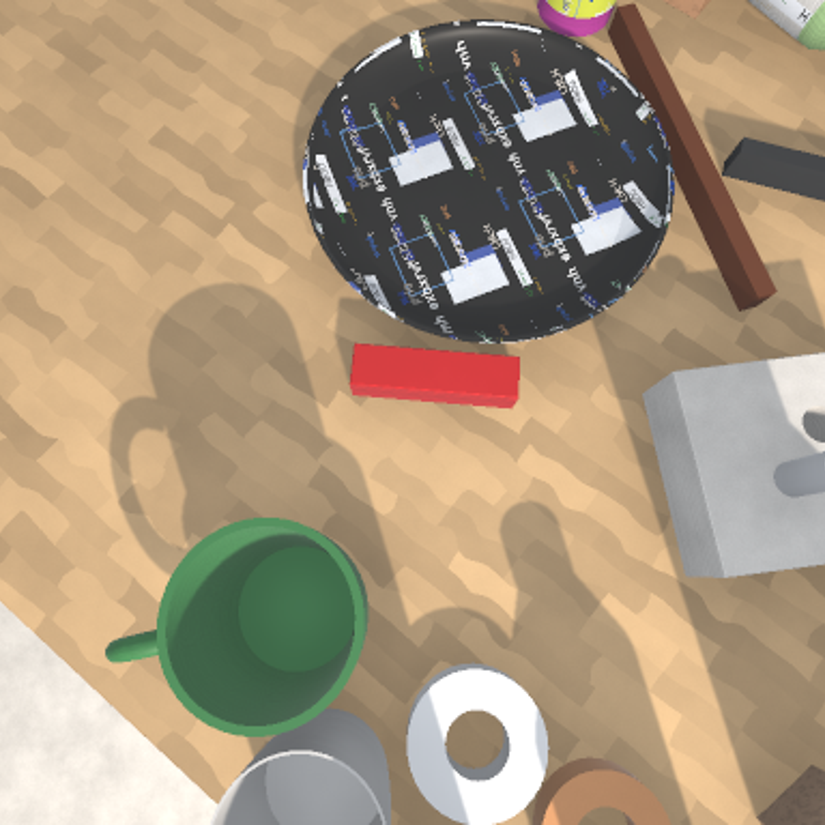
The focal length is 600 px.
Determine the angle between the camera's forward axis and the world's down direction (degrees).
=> 14
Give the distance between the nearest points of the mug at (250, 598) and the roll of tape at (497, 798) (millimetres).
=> 40
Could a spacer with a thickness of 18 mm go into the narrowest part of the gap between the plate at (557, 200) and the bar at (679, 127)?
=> no
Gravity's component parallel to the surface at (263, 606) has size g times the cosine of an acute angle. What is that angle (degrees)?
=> 90
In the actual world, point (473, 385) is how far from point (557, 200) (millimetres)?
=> 144
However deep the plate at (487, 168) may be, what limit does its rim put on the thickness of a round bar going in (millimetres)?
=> 227
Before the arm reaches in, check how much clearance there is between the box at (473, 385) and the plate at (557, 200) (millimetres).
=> 7
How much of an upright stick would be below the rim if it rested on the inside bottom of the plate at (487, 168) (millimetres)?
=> 17
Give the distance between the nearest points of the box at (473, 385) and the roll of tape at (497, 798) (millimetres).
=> 143
